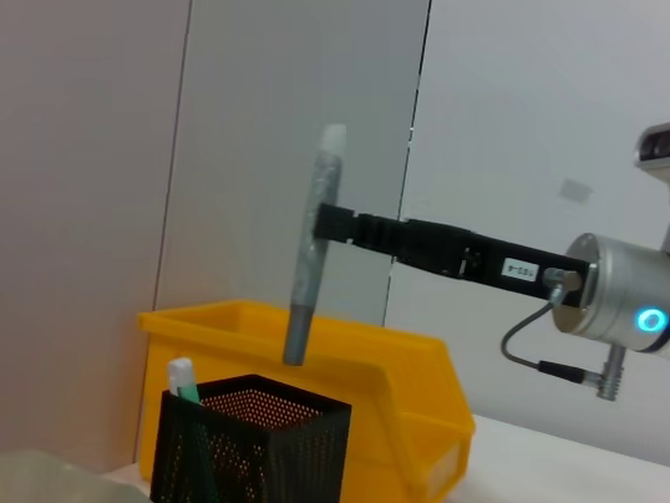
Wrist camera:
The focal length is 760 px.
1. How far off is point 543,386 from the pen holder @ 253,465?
22.2 inches
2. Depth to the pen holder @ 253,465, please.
13.8 inches
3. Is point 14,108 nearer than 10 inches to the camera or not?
No
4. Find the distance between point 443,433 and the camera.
22.2 inches
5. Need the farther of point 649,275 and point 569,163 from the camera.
Point 569,163
